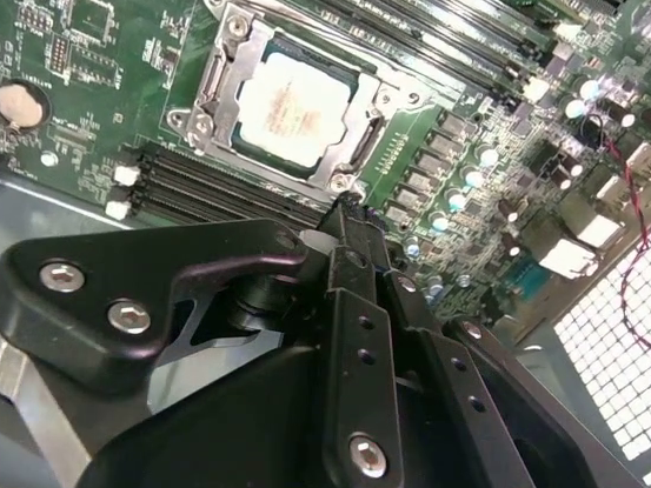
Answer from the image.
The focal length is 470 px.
How do the surface at (524, 348) and the cpu @ (293, 104) compare, which is closer to the camera?
[1] the cpu @ (293, 104)
[2] the surface at (524, 348)
[1]
Going by depth from the camera, is the surface at (108, 439) the nearer one relative to the green circuit board @ (86, 77)?
[1] Yes
[2] No
[1]
i need the depth for the surface at (87, 139)
[1] 15.8cm
[2] 11.3cm
[3] 22.2cm
[3]
What's the as-the-crow-flies distance from the green circuit board @ (86, 77) to the surface at (154, 124)?
[1] 1.5cm
[2] 1.0cm
[3] 2.3cm
[4] 3.4cm
[4]
Straight-line distance, the cpu @ (293, 104) to the surface at (39, 0)?
[1] 11.1cm
[2] 6.0cm
[1]
How far does the surface at (154, 124) lie from the point of view of this shot?
[1] 15.4cm
[2] 21.9cm
[3] 31.1cm
[2]
Work out how far the surface at (475, 221) is from the camera's viewpoint.
[1] 24.8cm
[2] 80.2cm
[3] 44.6cm
[4] 13.8cm
[1]
how far away is the surface at (416, 159) from the camera in this shot
[1] 36.2cm
[2] 92.6cm
[3] 57.9cm
[4] 22.6cm
[4]
